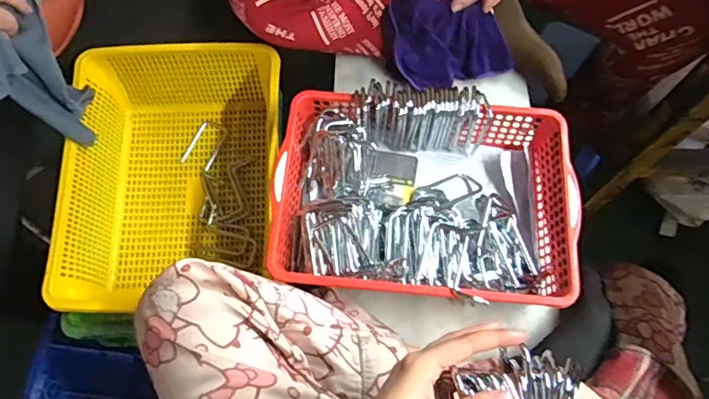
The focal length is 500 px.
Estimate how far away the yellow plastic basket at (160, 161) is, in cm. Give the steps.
Edge pixels: (130, 45), (130, 313)
Real span ≈ 40.8 cm
Apparent span = 313 - 45 = 268 px
Depth = focal length * real span / apparent span = 500 * 40.8 / 268 = 76.1 cm
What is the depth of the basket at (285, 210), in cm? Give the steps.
Edge pixels: (270, 186), (582, 212)
Real span ≈ 41.6 cm
Apparent span = sqrt((582 - 270)^2 + (212 - 186)^2) = 313 px
Depth = focal length * real span / apparent span = 500 * 41.6 / 313 = 66.5 cm
